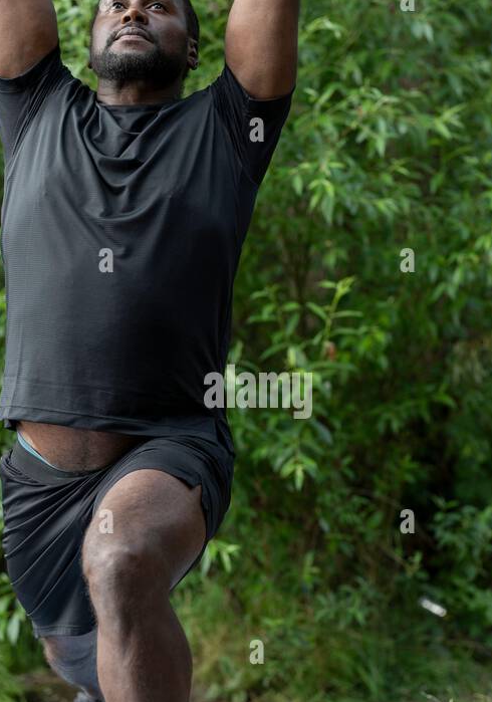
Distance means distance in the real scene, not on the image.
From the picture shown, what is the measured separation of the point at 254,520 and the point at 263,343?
0.57 m

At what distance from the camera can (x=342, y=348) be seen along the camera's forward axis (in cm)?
404

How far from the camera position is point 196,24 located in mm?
2837

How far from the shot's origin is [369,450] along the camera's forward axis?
4.57m

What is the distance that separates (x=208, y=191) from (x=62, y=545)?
0.72m

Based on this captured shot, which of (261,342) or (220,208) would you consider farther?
(261,342)

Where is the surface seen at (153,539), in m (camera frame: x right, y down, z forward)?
(-0.15, 0.31, 2.25)

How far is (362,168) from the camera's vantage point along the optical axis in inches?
161

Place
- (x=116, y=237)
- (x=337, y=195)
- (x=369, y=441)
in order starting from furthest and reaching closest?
(x=369, y=441)
(x=337, y=195)
(x=116, y=237)

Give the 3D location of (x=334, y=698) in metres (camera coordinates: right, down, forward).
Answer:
(0.29, 1.12, 4.34)

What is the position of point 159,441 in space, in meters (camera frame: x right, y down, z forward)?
(-0.16, 0.16, 2.47)

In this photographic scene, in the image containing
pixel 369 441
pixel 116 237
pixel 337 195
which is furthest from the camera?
pixel 369 441

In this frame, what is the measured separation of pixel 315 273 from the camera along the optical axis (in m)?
4.44

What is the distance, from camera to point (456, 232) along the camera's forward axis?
4152 millimetres

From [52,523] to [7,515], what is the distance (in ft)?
0.46

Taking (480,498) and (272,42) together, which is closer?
(272,42)

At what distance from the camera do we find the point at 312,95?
385cm

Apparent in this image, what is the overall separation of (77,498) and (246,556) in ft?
6.41

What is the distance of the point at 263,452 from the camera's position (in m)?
3.85

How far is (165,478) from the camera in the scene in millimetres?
2371

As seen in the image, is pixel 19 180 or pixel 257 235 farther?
pixel 257 235

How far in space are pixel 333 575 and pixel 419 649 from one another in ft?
1.26

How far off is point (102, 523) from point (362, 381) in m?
2.24
